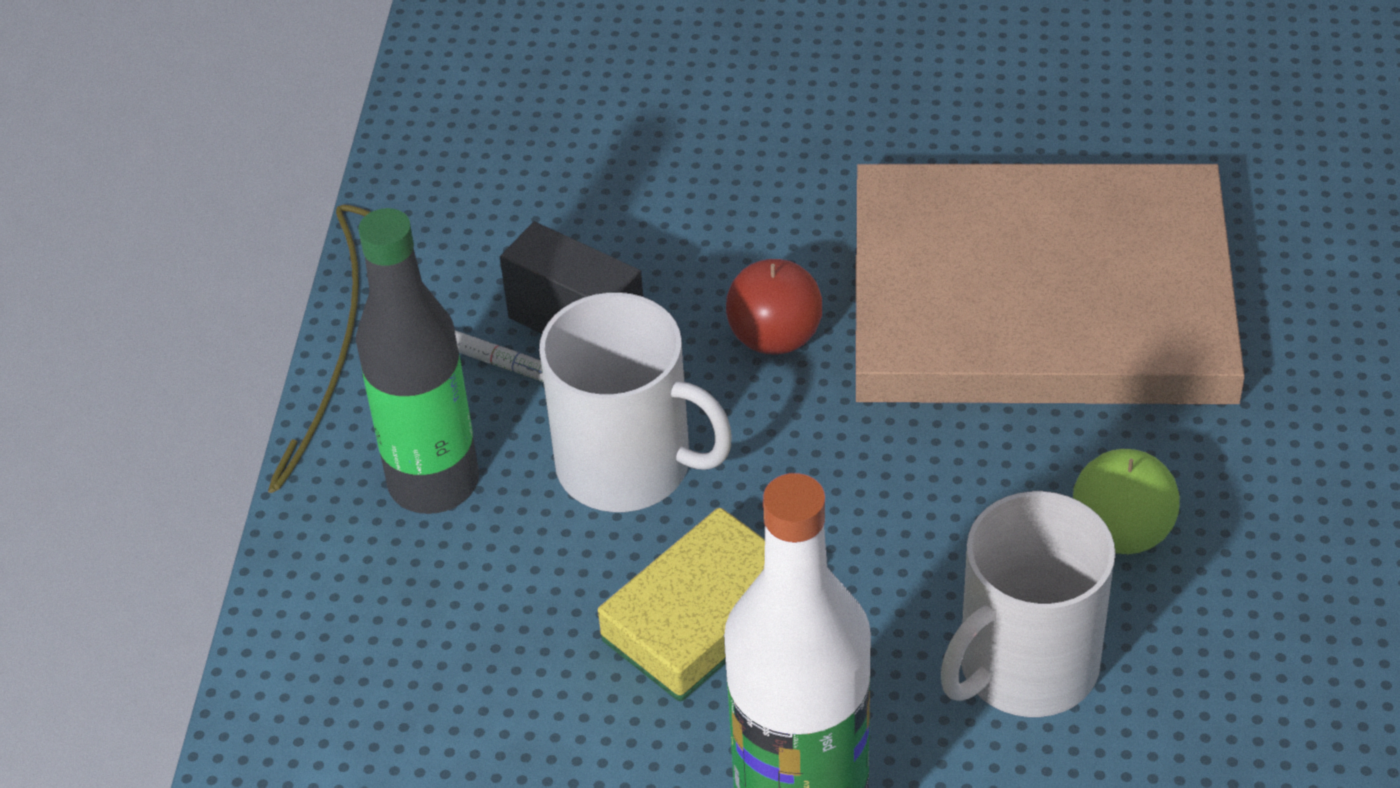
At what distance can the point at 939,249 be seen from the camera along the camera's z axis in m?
1.731

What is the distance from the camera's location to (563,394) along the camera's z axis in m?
1.563

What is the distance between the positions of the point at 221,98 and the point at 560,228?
1.403 metres

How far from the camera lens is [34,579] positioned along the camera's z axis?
8.634 ft

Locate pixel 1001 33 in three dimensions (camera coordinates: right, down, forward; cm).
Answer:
(22.5, -26.9, 191.4)

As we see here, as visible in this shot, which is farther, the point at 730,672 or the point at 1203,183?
the point at 1203,183

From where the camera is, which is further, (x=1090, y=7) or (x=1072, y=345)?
(x=1090, y=7)

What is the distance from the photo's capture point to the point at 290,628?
1585 millimetres

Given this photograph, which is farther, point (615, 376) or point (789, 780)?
point (615, 376)

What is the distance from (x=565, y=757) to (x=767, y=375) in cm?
32.0

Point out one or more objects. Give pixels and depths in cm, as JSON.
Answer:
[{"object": "mug", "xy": [1026, 637], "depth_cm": 146.0}, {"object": "box", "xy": [1044, 285], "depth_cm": 170.5}]

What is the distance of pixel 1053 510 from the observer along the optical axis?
1.497 meters

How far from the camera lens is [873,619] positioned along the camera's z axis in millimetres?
1570

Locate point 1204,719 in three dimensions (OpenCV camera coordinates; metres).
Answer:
(0.297, 0.192, 1.513)

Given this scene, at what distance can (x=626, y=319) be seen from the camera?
5.312ft

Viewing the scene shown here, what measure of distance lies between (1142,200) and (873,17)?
291 millimetres

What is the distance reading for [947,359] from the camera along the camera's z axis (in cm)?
166.6

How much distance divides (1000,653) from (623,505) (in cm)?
27.7
